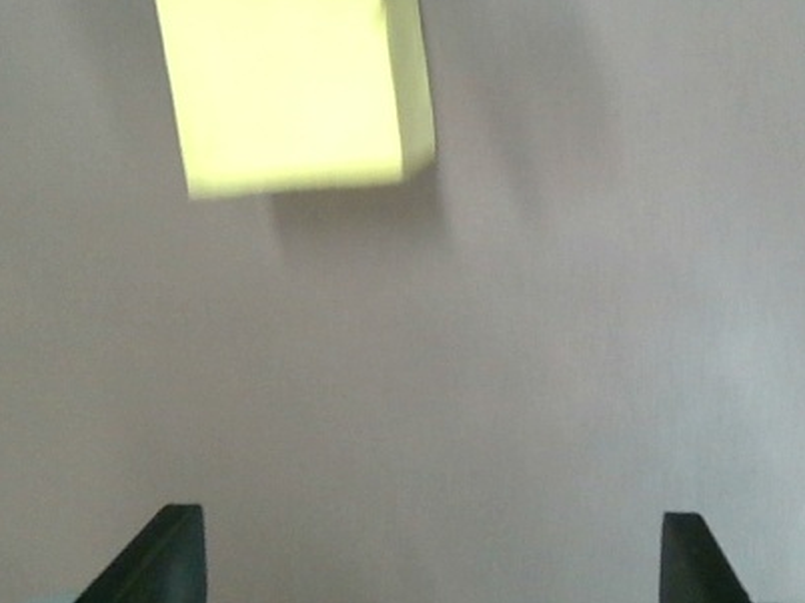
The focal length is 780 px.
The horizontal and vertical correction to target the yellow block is 0.038m left and 0.116m up.
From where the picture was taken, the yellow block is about 0.195m away.
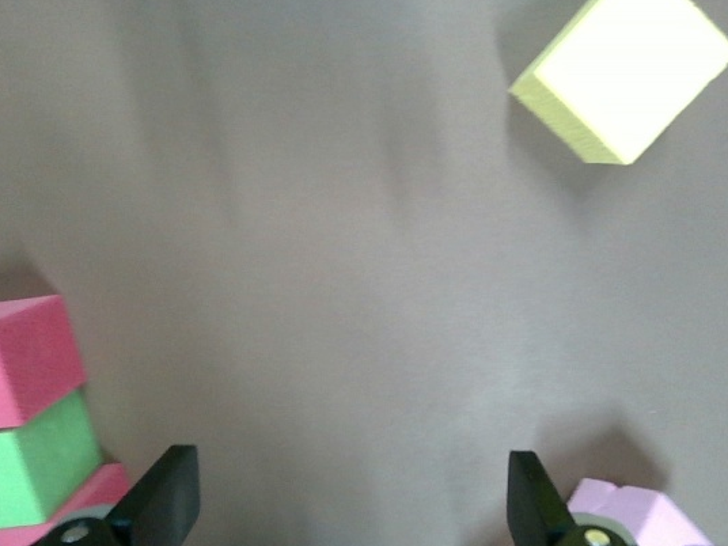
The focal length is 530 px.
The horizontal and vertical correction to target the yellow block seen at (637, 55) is 0.117m right and 0.152m up.
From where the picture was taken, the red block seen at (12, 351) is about 0.285m away.
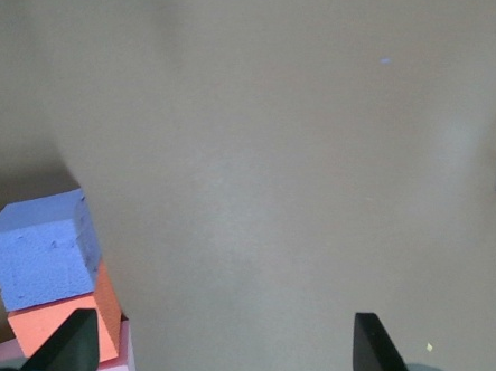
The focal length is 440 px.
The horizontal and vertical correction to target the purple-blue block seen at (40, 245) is 0.132m left and 0.002m up.
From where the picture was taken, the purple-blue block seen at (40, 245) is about 0.288m away.
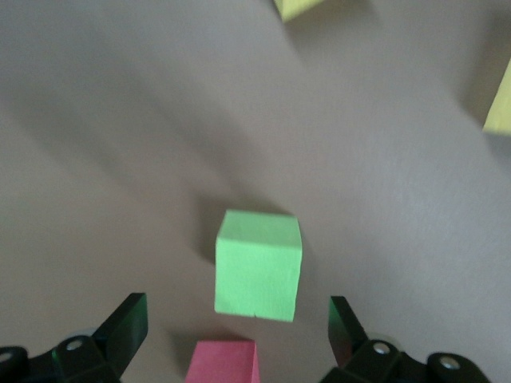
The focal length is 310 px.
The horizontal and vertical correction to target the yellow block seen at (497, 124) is 0.187m right and 0.109m up.
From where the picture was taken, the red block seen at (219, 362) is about 0.286m away.
